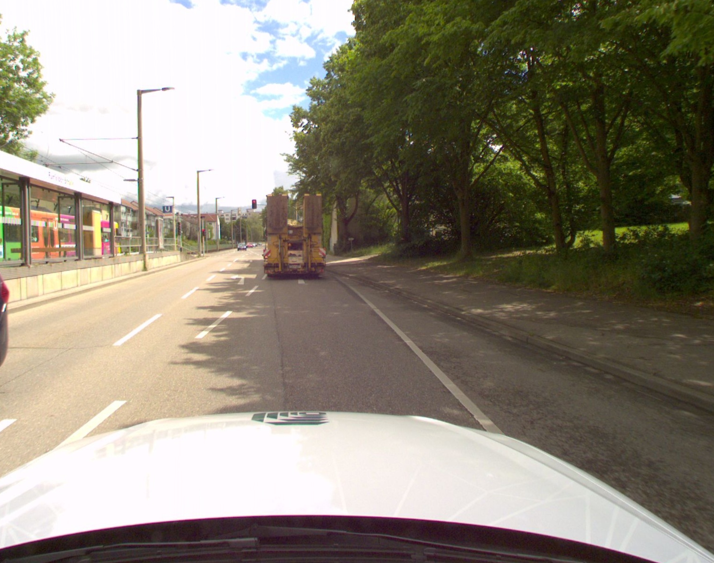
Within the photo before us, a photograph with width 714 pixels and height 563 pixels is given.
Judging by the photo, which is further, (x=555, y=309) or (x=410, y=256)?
(x=410, y=256)

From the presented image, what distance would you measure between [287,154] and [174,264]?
48.2 ft

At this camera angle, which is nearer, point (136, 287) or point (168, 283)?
point (136, 287)

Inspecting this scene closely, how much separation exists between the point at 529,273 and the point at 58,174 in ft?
45.5

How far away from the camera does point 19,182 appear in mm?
10420

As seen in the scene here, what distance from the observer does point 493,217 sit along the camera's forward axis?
27975 mm

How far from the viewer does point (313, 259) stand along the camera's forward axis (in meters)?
18.3

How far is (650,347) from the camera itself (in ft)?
21.3

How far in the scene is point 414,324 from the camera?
875cm

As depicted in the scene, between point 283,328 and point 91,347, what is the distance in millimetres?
3211

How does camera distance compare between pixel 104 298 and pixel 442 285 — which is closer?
pixel 104 298

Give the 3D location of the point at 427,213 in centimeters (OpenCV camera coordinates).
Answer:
(394, -402, 2772)

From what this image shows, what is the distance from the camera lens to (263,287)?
15769mm

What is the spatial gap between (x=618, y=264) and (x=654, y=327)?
4102 mm

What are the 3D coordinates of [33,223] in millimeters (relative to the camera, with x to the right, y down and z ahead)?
(-8962, -1535, 11299)

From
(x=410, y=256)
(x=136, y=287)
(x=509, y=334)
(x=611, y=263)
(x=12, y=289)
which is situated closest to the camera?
(x=12, y=289)

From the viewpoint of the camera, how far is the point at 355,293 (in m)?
14.0

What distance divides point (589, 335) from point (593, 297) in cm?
370

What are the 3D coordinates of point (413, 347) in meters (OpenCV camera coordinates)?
(0.76, 0.93, 7.05)

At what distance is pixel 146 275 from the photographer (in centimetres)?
2049

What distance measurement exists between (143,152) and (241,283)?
10.9m

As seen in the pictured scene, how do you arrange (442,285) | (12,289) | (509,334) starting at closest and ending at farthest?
(12,289) < (509,334) < (442,285)

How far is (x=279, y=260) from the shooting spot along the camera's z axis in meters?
20.4
